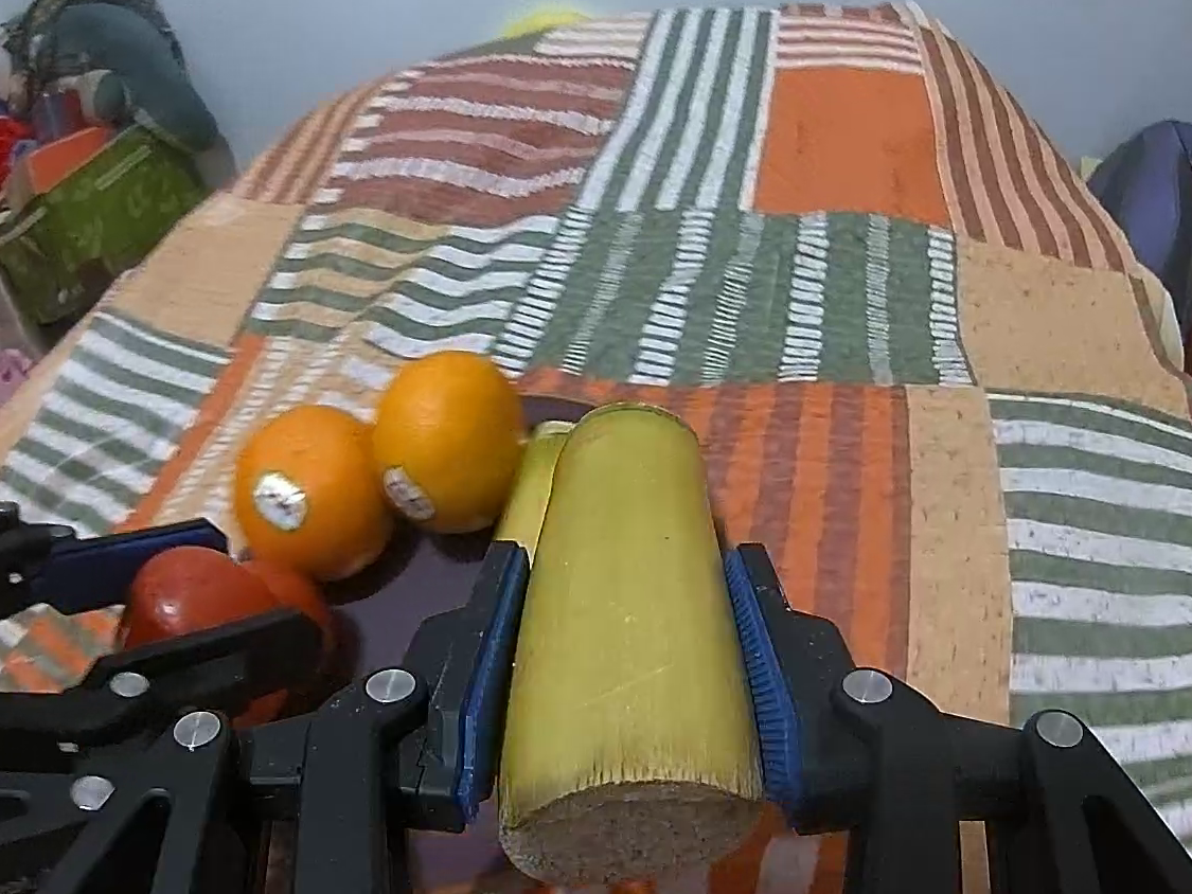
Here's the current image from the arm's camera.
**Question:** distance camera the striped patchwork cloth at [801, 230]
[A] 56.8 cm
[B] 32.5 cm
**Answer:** B

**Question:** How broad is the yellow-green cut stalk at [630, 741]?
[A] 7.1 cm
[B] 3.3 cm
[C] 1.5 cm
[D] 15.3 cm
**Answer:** B

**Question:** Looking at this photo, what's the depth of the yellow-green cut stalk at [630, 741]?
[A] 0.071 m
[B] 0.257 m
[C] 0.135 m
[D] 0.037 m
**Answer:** A

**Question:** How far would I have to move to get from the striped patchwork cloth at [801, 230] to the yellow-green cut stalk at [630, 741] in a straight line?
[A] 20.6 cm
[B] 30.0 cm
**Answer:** B

